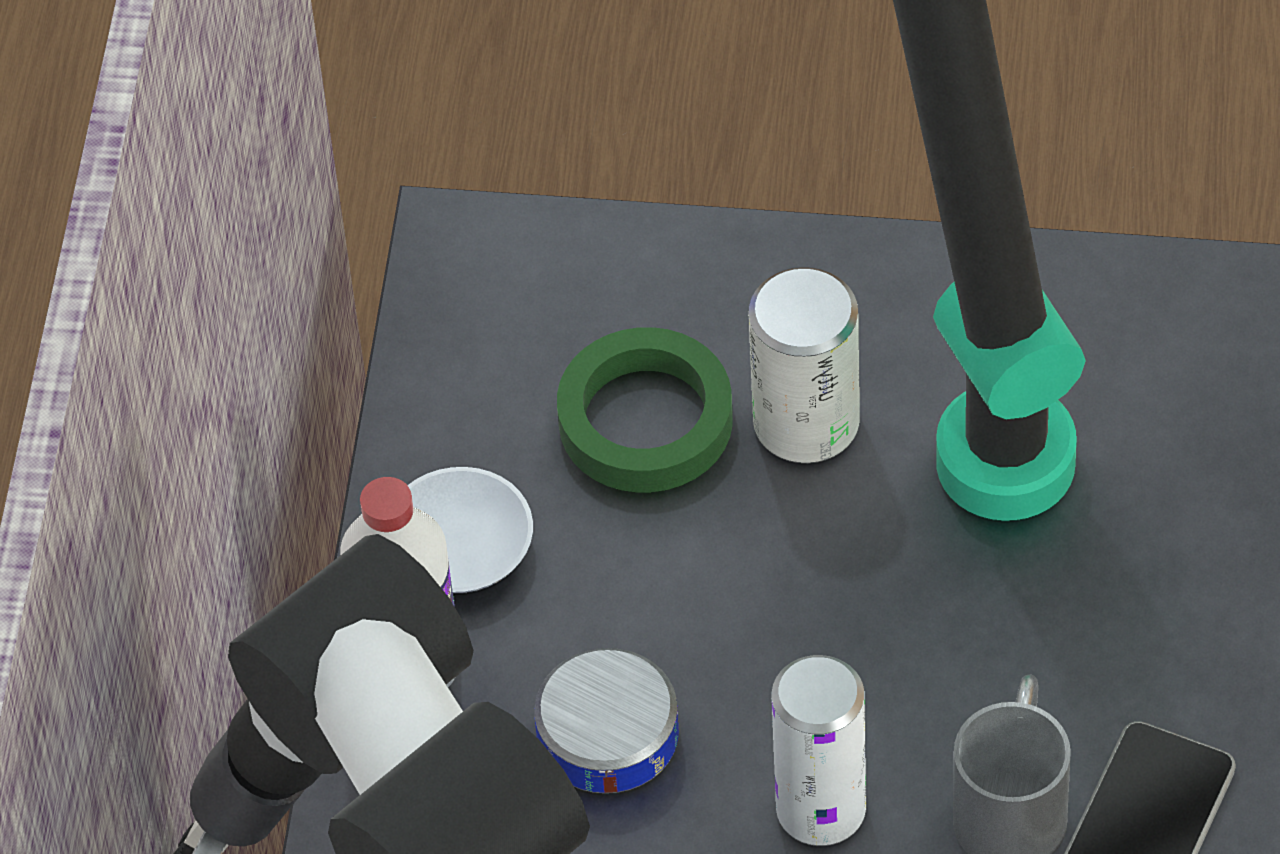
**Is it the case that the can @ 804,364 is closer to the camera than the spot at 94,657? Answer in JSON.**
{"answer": false}

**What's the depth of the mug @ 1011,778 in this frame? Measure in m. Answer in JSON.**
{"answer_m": 3.14}

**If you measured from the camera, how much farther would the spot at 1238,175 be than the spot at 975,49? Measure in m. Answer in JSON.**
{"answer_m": 1.49}

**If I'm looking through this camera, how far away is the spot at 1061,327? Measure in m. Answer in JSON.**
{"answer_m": 3.14}

